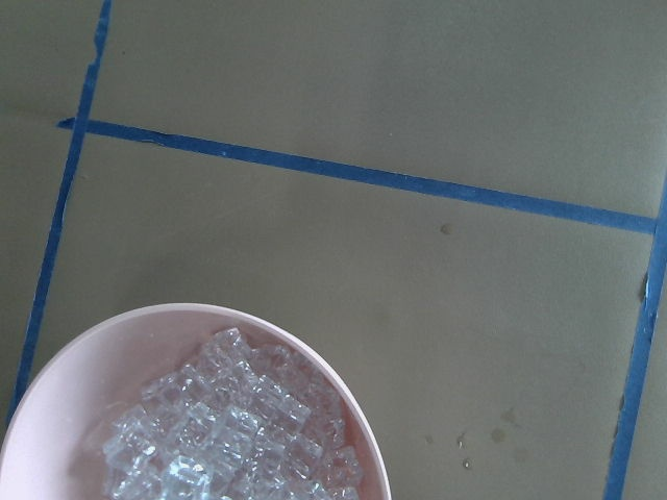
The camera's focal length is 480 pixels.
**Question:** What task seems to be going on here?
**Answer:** Possibly scooping or moving clear cubes.

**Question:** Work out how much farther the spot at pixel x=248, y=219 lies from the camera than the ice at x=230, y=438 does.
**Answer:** The spot at pixel x=248, y=219 sits 5.7 cm further back.

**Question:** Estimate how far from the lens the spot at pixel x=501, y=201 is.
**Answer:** It's roughly 31.1 cm from the lens.

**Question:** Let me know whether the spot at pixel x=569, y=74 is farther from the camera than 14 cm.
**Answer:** Yes

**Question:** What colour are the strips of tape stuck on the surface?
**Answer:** The strips of tape are blue.

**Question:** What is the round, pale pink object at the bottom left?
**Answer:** It looks like a bowl or a similar open container.

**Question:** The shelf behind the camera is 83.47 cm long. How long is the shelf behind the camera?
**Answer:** The shelf behind the camera is 83.47 cm long.

